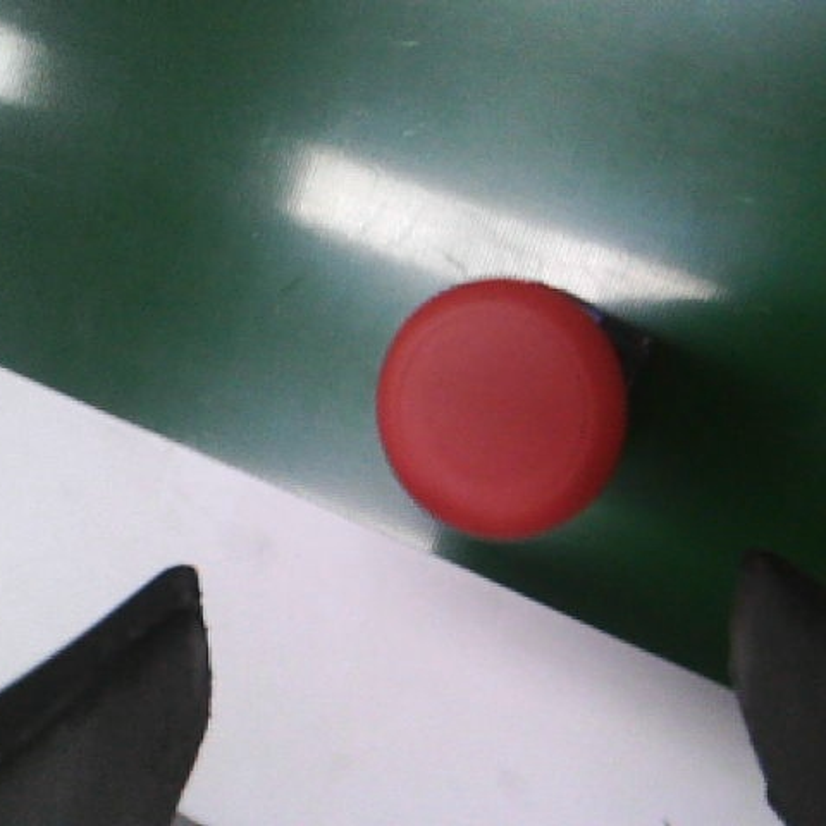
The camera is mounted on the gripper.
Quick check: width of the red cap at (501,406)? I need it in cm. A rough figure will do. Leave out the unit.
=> 3
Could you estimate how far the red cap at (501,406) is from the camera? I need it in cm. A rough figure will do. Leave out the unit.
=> 11
